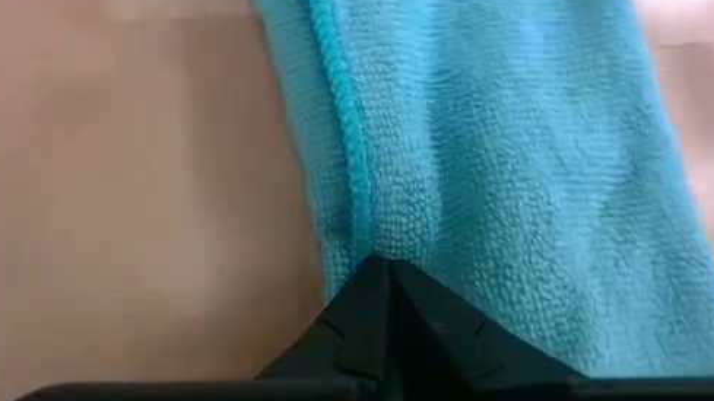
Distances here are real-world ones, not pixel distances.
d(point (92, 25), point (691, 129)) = 5.7 in
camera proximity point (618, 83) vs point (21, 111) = Point (21, 111)
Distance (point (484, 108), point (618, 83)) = 1.4 in
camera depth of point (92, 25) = 3.9 in
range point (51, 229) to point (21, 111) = 1.0 in
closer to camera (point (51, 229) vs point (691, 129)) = Point (51, 229)
